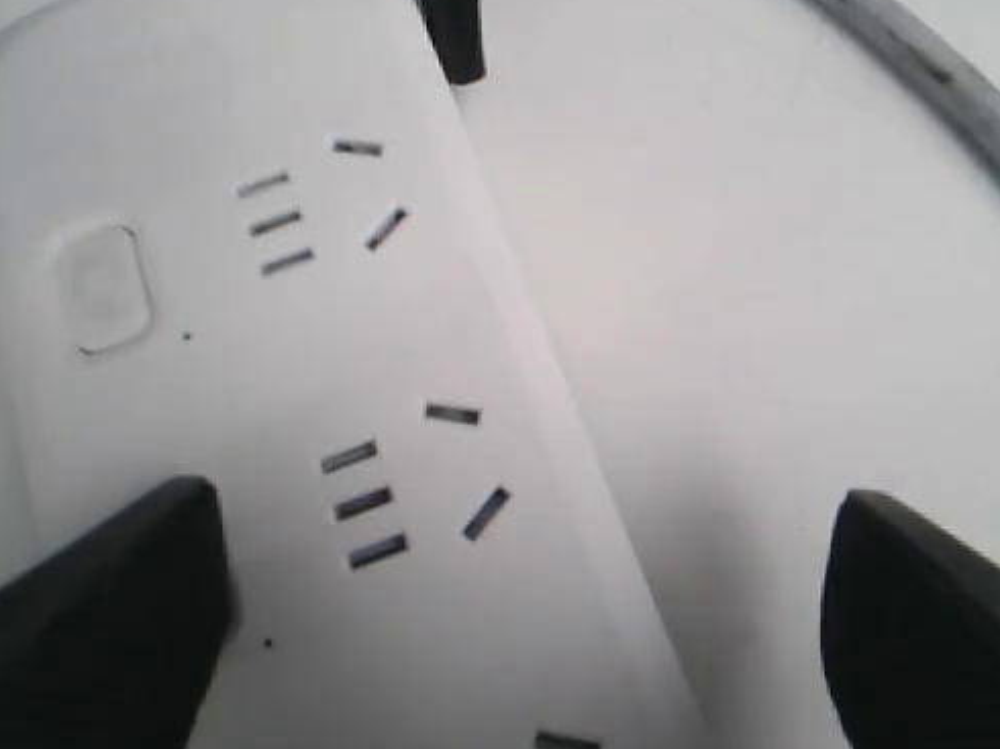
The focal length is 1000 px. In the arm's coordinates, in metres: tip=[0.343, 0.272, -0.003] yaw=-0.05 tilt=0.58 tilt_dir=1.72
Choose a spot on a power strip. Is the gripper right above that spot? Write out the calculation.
Power strip: at (260, 294)
Going straight down, the gripper lands at: (526, 616)
Gap right in the picture ≈ -0.034 m
Gap up in the picture ≈ 0.037 m
Picture right, in the arm's axes = (cos(yaw), sin(yaw)) = (cos(-0.05), sin(-0.05)) = (0.999, -0.050)
Picture up, in the arm's axes = (-sin(yaw), cos(yaw)) = (0.050, 0.999)
Move = gap right * picture right + gap up * picture up = -0.034 * (0.999, -0.050) + 0.037 * (0.050, 0.999) = (-0.032, 0.039) m
Goal = tip + move = (0.343, 0.272) + (-0.032, 0.039) = (0.311, 0.311) m
Length of the move = sqrt((-0.032)^2 + 0.039^2) = 0.050 m
Lined up (within 0.02 m)? 0.050 >= 0.02, so no
